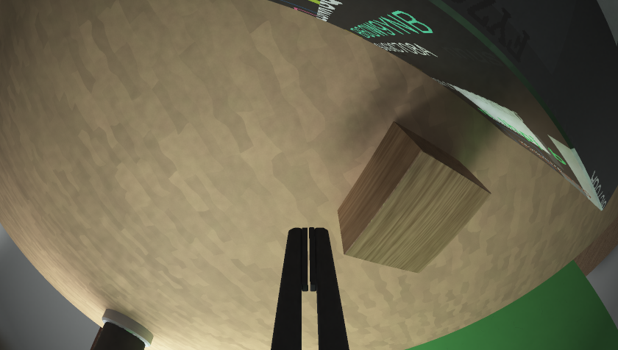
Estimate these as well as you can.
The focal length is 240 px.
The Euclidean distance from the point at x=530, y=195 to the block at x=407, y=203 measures 13.6 centimetres.
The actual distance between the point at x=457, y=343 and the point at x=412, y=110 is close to 54.9 centimetres.
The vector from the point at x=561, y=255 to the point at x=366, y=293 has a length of 29.1 centimetres.
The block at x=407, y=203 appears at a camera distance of 9.1 centimetres.
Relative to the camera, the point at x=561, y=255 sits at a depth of 18.5 centimetres.
